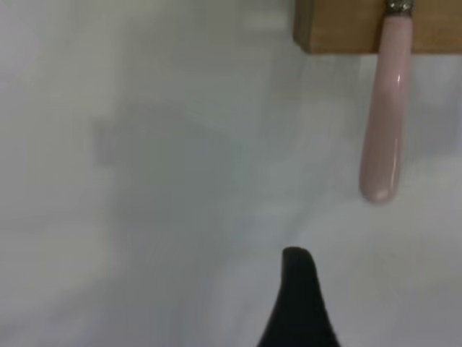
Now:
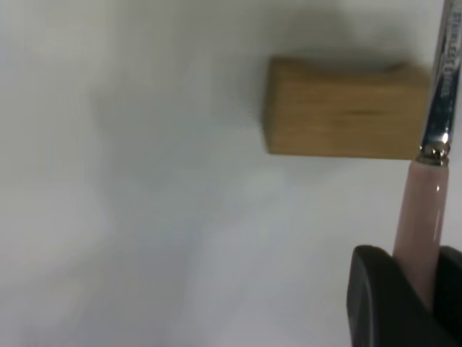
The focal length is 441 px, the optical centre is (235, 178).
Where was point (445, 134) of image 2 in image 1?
out of view
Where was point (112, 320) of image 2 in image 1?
[139, 275]
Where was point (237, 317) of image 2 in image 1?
[270, 268]
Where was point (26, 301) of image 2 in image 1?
[48, 255]
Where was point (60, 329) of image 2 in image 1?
[84, 287]
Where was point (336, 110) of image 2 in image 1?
out of view
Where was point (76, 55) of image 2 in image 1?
out of view
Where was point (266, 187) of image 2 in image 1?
[299, 112]
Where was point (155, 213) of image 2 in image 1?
[182, 147]
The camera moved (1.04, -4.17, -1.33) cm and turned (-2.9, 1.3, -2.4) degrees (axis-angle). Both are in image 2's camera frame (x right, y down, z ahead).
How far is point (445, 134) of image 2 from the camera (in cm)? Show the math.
Match in image 1: out of view, so can't triangulate
Depth by eye ≈ 10.4 cm
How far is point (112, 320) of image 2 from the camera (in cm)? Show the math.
Match in image 1: (139, 275)
Lens distortion: small
Corrected for the turn = (139, 275) rotated by (2.9, -1.3, 2.4) degrees = (126, 248)
Disparity in y = 248 − 320 = -72 px
Pixels from centre = 248 − 178 = 70 px
Depth = (focal length × move down − pixels from centre × move ahead) ÷ disparity = (441 × (-4.17) − 70 × (-1.33)) ÷ (-72) = (-1838.97 − (-93.1)) ÷ (-72) = -1745.87 ÷ (-72) = 24.2 cm
